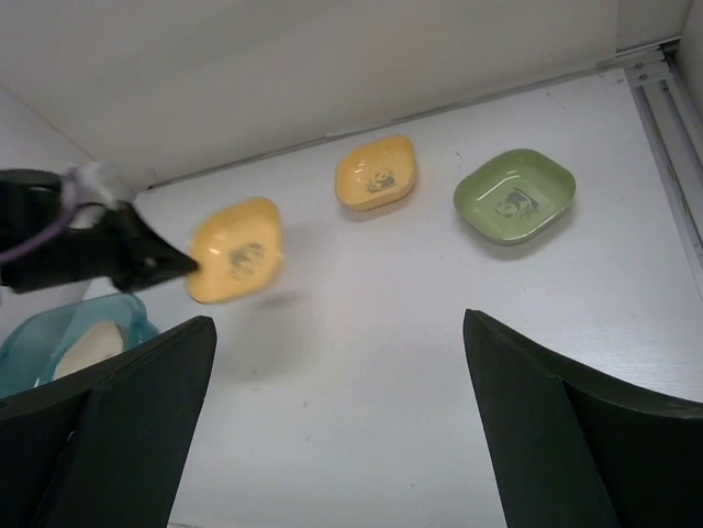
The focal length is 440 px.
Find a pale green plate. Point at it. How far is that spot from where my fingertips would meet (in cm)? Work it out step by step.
Where the fingertips would meet: at (338, 323), depth: about 14.9 cm
Pale green plate: at (521, 191), depth: about 61.9 cm
Ahead = object depth - fingertip depth = 61.9 - 14.9 = 47.0 cm
Right of the fingertips: about 24.5 cm
Down from the fingertips: about -12.7 cm
Total distance = sqrt(ahead^2 + right^2 + down^2) = sqrt(47.0^2 + 24.5^2 + (-12.7)^2) = 54.5 cm
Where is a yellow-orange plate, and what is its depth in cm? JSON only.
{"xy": [235, 248], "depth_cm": 59.7}
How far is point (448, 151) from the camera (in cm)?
73.2
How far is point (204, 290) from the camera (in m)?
0.558
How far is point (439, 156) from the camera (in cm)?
73.4
